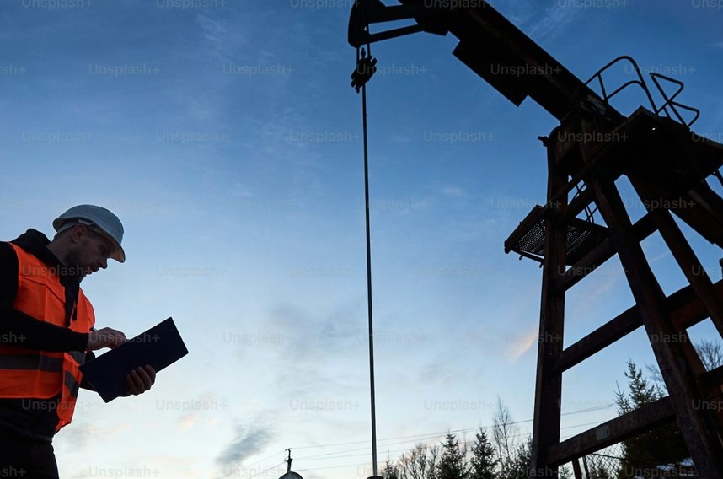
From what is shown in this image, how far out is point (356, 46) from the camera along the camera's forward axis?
22.5 ft

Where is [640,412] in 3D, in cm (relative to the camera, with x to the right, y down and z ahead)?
(248, 153, 487)

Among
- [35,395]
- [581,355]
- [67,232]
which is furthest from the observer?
[581,355]

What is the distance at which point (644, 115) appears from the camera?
5596mm

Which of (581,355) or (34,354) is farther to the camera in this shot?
(581,355)

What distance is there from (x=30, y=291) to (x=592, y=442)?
467 cm

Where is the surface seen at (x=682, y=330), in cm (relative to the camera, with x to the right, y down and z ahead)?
(297, 84, 511)

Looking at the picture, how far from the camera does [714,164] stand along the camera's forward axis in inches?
233

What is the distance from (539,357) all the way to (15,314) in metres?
4.86

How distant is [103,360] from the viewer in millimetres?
2868

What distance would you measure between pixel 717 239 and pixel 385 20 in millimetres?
4640

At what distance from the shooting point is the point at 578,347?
19.0ft

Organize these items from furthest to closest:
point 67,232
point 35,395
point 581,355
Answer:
point 581,355 > point 67,232 > point 35,395

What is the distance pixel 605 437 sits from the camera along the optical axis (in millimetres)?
5063

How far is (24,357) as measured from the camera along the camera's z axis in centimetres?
281

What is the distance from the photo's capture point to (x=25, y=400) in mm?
2738

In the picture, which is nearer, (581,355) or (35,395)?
(35,395)

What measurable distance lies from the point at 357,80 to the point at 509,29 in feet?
7.41

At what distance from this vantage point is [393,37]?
277 inches

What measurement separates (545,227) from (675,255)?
1.56 m

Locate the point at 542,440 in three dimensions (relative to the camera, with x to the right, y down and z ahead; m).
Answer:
(1.85, 2.05, 5.64)

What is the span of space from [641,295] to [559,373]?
1.22 metres
